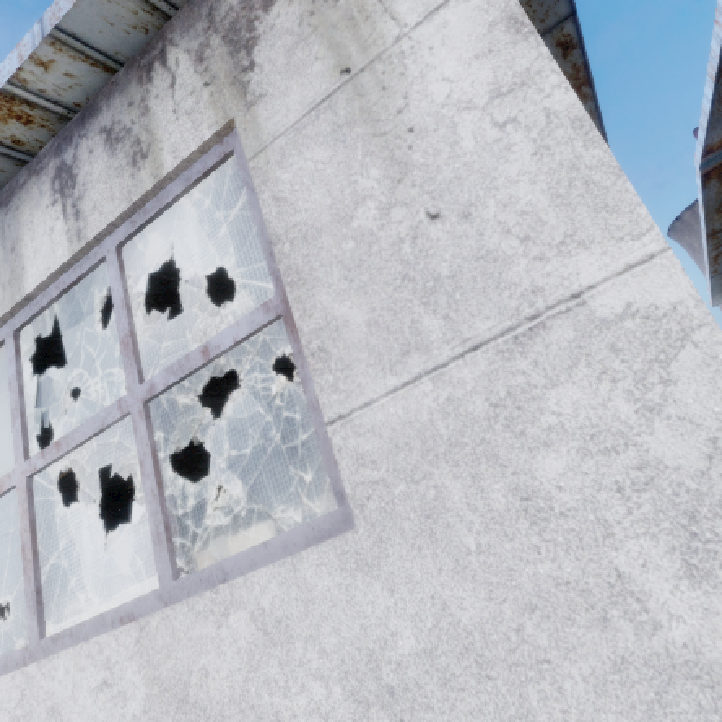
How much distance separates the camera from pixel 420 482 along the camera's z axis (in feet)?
6.16

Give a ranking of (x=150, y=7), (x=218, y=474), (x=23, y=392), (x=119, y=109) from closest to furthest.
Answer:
1. (x=150, y=7)
2. (x=119, y=109)
3. (x=23, y=392)
4. (x=218, y=474)

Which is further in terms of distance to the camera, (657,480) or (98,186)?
(98,186)

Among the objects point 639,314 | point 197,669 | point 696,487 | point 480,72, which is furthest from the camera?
point 197,669

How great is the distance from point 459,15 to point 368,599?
2.29 meters

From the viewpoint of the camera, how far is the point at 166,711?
7.99ft

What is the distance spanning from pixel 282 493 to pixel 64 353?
14.8 metres

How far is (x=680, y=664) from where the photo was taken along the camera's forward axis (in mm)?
1377

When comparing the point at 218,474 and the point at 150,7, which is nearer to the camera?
the point at 150,7

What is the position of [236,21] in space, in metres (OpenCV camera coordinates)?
(-0.65, -1.82, 2.78)

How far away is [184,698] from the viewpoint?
93.9 inches

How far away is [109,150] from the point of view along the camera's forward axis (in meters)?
3.28

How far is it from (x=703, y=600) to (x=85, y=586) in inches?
702

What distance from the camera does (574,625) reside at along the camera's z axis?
1.54 metres

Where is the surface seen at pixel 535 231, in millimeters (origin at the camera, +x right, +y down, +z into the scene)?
(613, -452, 1730)

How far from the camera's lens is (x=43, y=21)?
121 inches

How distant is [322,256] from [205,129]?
1.16 meters

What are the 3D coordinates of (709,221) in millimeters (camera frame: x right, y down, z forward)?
(7546, -3002, 10289)

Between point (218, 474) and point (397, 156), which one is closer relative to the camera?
point (397, 156)

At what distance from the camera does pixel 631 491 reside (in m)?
1.48

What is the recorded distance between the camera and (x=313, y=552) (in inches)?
82.8

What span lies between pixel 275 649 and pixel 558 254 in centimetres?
184

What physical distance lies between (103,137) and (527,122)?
273 centimetres
